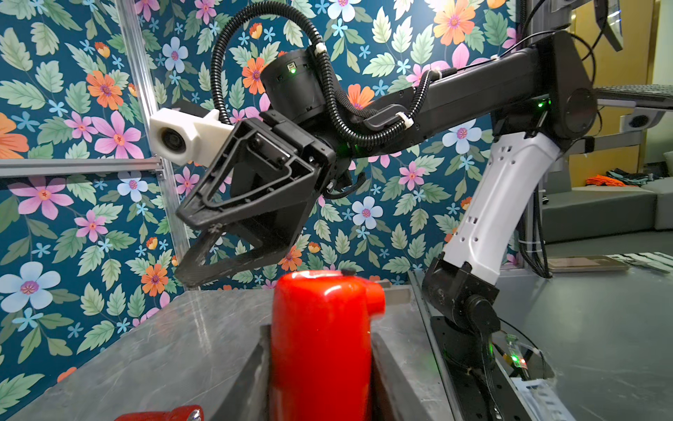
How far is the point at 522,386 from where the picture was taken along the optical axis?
32.0 centimetres

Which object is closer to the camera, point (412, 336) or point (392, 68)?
point (412, 336)

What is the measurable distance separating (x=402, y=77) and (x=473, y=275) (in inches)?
19.44

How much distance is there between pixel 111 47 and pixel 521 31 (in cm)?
102.4

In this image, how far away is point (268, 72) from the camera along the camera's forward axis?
0.224m

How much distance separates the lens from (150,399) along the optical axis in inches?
15.48

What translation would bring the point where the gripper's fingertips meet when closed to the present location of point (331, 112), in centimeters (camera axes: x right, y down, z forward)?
(0.5, -13.9, 12.8)

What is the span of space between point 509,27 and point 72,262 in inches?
43.52

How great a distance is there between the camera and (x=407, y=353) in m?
0.420

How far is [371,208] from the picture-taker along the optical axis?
2.204ft

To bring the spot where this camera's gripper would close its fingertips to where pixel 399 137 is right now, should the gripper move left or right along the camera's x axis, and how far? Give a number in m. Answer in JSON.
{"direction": "right", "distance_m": 0.079}

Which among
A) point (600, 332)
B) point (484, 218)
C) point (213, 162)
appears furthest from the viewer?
point (600, 332)

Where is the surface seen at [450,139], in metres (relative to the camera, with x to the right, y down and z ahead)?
(0.321, -0.175, 0.604)

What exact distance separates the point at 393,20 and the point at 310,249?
1.991 feet

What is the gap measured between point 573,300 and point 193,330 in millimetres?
854

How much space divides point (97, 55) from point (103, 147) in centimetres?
21.8

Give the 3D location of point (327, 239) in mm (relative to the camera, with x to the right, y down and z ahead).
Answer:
(6, 77, 709)

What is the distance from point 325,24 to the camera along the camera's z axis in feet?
1.983

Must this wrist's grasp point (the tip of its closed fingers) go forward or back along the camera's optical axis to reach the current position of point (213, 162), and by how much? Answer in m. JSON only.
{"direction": "forward", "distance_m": 0.049}

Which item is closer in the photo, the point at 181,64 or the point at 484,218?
the point at 484,218

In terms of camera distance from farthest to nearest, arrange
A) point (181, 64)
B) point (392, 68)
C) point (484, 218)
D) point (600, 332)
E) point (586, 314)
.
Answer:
point (181, 64) → point (392, 68) → point (586, 314) → point (600, 332) → point (484, 218)

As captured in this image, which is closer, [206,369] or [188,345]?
[206,369]

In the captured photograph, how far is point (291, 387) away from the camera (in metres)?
0.063

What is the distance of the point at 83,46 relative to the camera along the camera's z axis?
22.25 inches

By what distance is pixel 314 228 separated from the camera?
709 mm

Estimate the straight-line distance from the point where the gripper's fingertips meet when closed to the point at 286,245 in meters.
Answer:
0.109

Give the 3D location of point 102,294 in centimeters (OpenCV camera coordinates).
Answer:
(-53.9, 18.8, 56.8)
